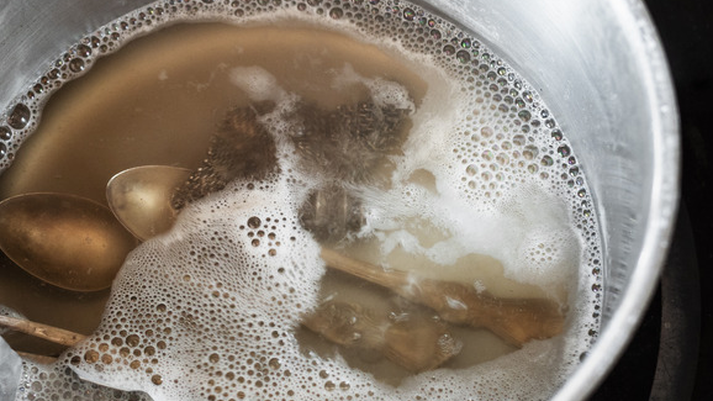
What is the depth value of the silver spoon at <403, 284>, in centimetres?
34.0 cm
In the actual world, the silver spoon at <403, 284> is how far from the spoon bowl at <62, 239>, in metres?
0.103 m
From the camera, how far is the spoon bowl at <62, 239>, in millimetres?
347 mm
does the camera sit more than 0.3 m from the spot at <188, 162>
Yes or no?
yes
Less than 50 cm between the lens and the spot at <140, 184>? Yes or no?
yes
